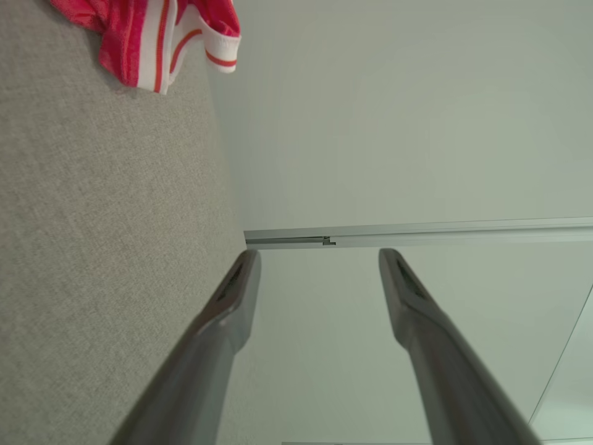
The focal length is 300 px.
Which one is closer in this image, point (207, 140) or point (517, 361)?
point (207, 140)

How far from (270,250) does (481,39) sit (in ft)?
2.202

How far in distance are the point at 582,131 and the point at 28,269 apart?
35.72 inches

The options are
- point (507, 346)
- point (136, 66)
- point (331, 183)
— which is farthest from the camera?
point (507, 346)

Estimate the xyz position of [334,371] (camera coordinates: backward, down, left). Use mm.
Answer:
(-1044, 529, -134)

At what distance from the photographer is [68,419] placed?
15.1cm

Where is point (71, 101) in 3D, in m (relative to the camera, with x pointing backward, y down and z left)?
(-0.168, -0.063, 0.117)

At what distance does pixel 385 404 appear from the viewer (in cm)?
110.8

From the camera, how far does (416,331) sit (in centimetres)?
7.2

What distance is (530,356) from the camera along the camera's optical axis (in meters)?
0.937

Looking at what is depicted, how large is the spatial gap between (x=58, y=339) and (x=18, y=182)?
0.245 ft

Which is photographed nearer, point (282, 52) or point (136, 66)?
point (136, 66)

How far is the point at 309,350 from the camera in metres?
1.004

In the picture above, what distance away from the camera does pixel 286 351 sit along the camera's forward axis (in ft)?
3.331

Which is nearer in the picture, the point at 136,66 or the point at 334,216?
the point at 136,66

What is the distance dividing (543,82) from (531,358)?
89.9 centimetres

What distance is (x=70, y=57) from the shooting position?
16.8 cm

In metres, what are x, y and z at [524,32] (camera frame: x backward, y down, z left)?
(-0.539, -0.368, -0.438)

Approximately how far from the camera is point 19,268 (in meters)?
0.135

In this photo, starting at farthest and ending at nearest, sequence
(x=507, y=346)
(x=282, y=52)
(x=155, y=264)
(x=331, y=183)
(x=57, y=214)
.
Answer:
1. (x=507, y=346)
2. (x=331, y=183)
3. (x=282, y=52)
4. (x=155, y=264)
5. (x=57, y=214)

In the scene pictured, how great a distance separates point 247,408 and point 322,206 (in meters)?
0.479

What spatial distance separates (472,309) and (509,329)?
0.169 meters

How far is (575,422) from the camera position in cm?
110.2
